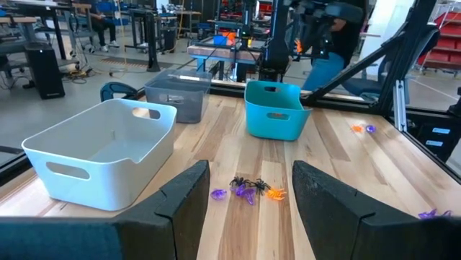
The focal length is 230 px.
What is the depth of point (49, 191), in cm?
30.5
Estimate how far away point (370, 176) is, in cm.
42.1
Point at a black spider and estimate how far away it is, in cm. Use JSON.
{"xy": [260, 184], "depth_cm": 37.4}
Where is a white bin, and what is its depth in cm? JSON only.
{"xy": [98, 155], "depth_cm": 40.6}
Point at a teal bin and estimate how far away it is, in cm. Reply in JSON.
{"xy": [277, 115], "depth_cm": 51.3}
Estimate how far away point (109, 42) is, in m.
5.11
